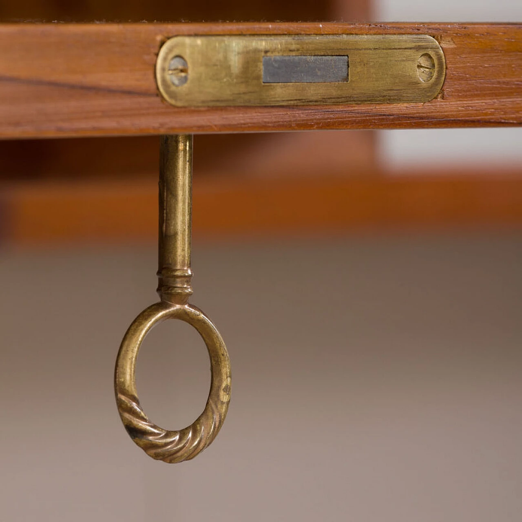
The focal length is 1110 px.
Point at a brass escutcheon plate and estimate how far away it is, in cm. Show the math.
Pixel: (300, 72)
Edges: (156, 72), (444, 68)
Size in pixels = √((444 - 156)² + (72 - 68)²) = 288 px
Physical size ≈ 4.8 cm
Depth = focal length × physical size / size in pixels = 1110 × 4.8 / 288 = 18.5 cm
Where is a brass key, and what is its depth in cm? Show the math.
Pixel: (174, 309)
Edges: (171, 461), (177, 134)
Size in pixels = √((177 - 171)² + (461 - 134)²) = 327 px
Physical size ≈ 6.4 cm
Depth = focal length × physical size / size in pixels = 1110 × 6.4 / 327 = 21.7 cm
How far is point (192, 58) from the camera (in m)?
0.18
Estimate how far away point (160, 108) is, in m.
0.18
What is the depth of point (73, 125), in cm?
17.6
